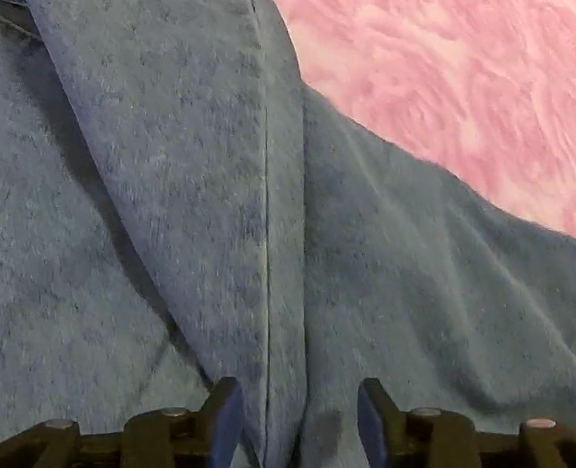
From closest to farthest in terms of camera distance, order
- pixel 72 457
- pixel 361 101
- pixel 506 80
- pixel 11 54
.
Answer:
1. pixel 72 457
2. pixel 11 54
3. pixel 361 101
4. pixel 506 80

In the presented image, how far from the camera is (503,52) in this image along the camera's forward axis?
0.397 meters

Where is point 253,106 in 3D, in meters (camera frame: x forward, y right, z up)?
(0.225, -0.015, 0.055)

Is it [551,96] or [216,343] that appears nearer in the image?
[216,343]

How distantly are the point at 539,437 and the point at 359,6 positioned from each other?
1.021 ft

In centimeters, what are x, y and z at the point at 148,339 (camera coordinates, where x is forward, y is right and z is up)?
(19.4, -5.3, -3.9)

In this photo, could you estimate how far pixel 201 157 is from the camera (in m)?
0.208

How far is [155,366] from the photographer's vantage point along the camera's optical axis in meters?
0.192

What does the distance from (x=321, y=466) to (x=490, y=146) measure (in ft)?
0.826

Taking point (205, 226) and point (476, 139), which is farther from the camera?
point (476, 139)

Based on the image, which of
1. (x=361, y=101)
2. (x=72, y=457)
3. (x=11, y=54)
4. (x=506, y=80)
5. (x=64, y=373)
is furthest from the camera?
(x=506, y=80)

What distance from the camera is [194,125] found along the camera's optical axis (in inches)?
8.38

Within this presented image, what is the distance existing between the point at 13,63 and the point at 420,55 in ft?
0.839

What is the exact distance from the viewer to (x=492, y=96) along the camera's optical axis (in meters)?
0.366

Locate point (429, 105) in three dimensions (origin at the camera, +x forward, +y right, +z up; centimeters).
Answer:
(32.7, 9.1, 8.4)

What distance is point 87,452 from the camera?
0.089 metres

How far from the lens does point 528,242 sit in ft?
0.934

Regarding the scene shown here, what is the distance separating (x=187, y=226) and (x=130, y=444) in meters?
0.116

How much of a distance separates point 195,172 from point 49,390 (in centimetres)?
9.9

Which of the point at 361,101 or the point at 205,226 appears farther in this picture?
the point at 361,101

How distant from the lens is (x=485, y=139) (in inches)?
13.54

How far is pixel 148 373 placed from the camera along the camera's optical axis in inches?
7.46

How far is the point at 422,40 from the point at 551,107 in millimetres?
143
